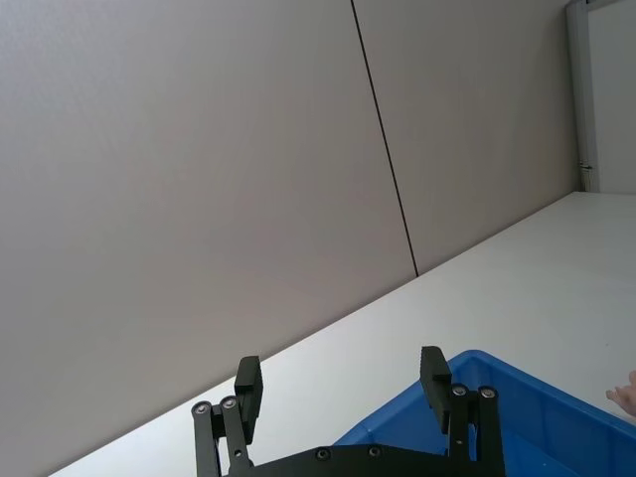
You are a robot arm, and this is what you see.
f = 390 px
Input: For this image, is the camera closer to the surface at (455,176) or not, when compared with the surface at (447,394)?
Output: no
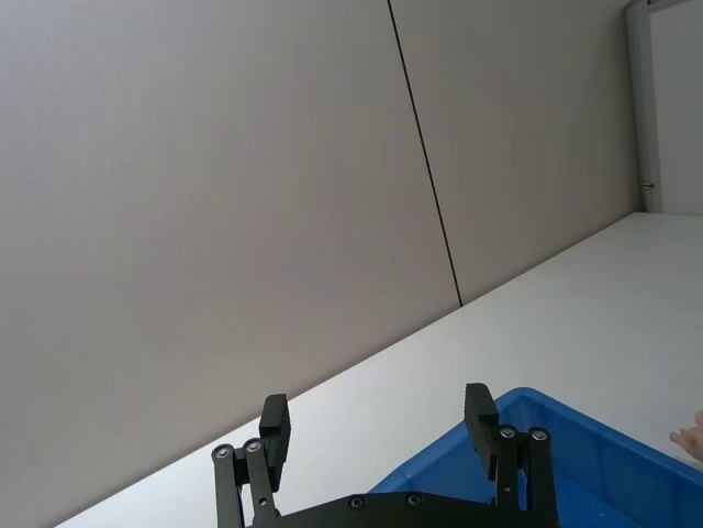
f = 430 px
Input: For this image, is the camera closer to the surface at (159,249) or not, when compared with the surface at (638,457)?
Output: no
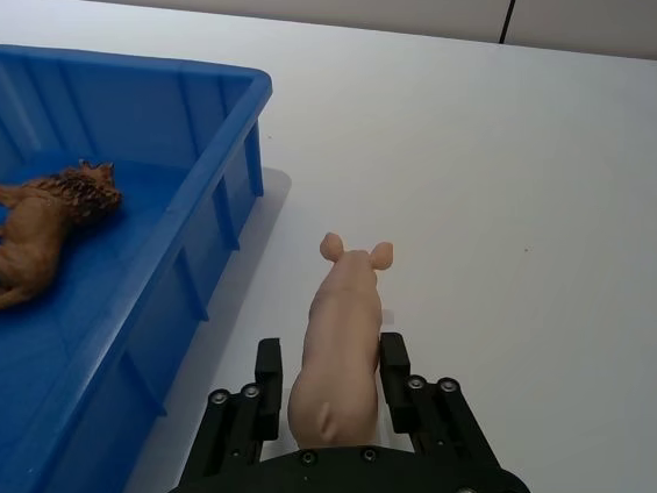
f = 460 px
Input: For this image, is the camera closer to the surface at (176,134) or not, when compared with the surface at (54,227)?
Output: no
